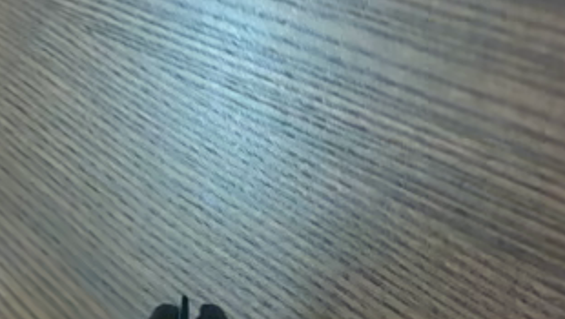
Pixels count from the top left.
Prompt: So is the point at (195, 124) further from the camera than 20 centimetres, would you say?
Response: No.

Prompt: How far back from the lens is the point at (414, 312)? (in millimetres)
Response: 113 millimetres.

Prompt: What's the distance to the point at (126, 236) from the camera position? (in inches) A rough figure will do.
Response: 5 inches.

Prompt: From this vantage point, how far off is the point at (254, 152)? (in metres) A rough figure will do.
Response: 0.13 metres.

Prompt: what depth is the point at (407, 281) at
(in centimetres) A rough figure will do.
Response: 11 centimetres.

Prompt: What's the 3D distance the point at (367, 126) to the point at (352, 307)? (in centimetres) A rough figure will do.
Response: 3 centimetres.

